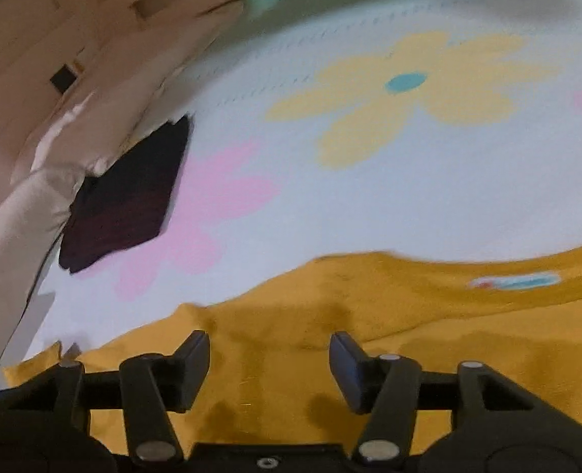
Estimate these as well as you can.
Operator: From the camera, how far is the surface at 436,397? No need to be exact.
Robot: 87 mm
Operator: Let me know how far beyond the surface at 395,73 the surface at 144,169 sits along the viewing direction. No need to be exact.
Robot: 99 mm
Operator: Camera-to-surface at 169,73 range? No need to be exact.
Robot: 751 mm
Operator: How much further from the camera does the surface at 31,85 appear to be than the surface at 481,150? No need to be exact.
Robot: 450 mm
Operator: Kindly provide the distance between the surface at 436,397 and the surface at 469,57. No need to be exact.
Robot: 419 mm
